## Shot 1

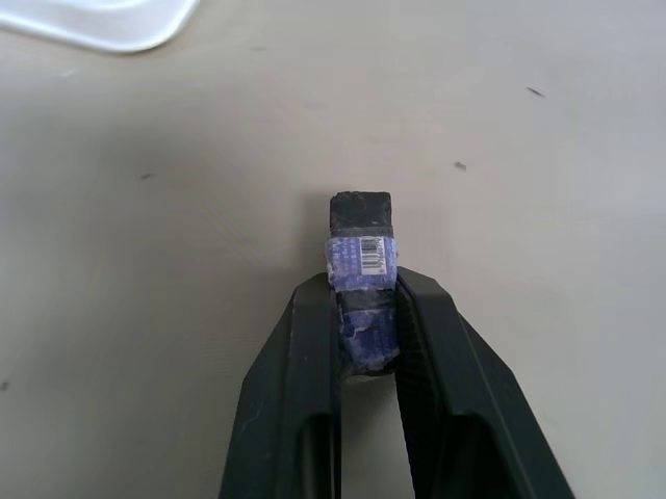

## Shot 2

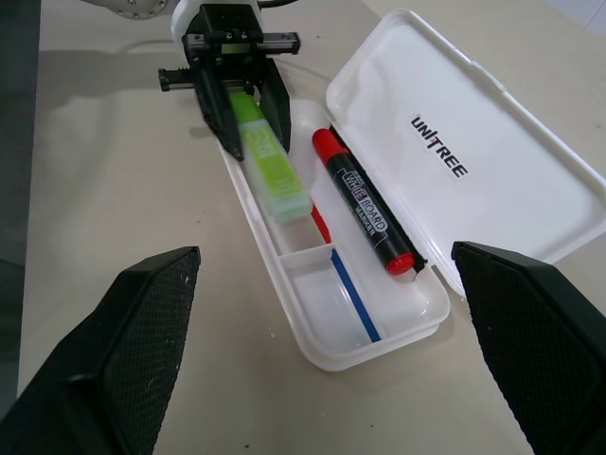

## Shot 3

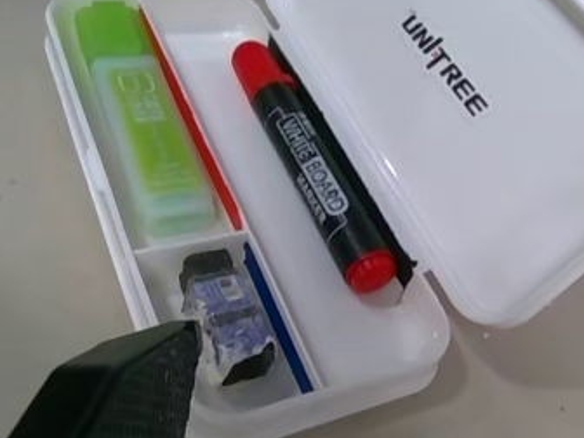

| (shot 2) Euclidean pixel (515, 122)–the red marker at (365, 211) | 9.4 cm. |
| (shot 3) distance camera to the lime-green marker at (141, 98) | 25.0 cm. |
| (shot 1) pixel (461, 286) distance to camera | 10.2 cm. |
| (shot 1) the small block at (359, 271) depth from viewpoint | 8.7 cm. |
